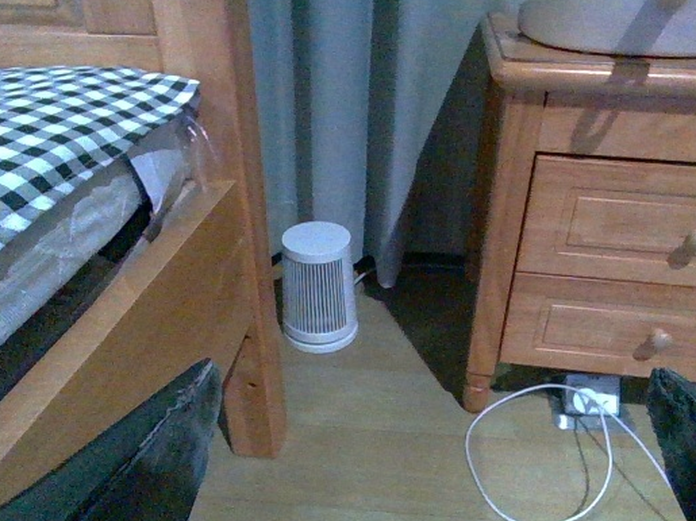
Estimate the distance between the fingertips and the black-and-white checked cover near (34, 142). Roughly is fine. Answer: 29 centimeters
